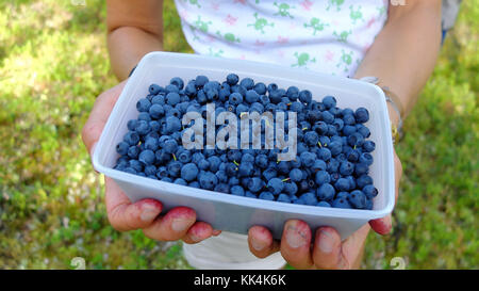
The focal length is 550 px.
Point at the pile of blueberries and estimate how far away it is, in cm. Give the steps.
Location: (253, 170)
Endpoints: (128, 127), (370, 161)
Apparent size = √((370 − 128)² + (161 − 127)²) = 244 px
True size ≈ 15.2 cm
Distance = focal length × true size ÷ apparent size = 550 × 15.2 ÷ 244 = 34.3 cm
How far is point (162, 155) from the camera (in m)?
0.333
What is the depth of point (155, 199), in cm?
32.7
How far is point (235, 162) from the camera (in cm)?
33.3
